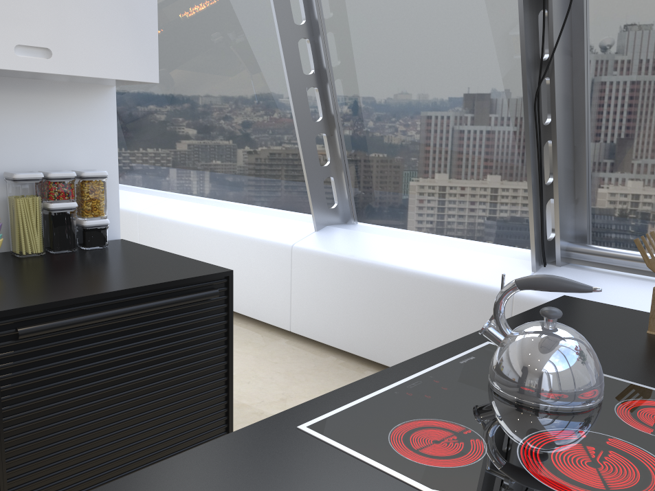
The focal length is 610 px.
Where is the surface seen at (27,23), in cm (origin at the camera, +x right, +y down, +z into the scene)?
(-99, -73, 201)

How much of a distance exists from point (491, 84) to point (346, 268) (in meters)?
1.30

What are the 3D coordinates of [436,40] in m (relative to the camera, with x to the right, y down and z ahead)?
(0.58, -1.09, 3.21)

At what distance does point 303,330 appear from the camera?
3.92 metres

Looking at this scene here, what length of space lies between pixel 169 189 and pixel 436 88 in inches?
128

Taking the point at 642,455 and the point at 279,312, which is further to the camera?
the point at 279,312

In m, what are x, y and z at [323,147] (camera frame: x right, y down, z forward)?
(-0.03, -0.67, 4.13)

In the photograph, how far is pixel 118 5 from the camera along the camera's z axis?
2222 millimetres

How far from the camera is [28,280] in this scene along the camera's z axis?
1.96 metres

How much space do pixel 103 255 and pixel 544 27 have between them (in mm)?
2046

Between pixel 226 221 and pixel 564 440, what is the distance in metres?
3.78

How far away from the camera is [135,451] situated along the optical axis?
6.60 feet

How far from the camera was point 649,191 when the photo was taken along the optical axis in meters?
2.77

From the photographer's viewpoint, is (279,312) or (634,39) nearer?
(634,39)

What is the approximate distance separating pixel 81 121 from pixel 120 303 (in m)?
1.01

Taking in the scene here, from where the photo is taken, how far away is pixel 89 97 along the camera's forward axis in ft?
8.33

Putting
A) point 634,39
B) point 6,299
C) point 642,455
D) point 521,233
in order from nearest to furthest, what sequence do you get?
point 642,455
point 6,299
point 634,39
point 521,233

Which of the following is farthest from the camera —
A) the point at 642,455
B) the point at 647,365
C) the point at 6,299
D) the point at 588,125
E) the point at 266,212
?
the point at 266,212

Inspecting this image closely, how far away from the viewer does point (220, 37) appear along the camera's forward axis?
174 inches

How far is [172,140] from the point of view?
5418 mm

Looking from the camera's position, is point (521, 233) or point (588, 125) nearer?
point (588, 125)

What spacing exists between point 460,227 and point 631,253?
1.02 m

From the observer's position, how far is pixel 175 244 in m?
4.87
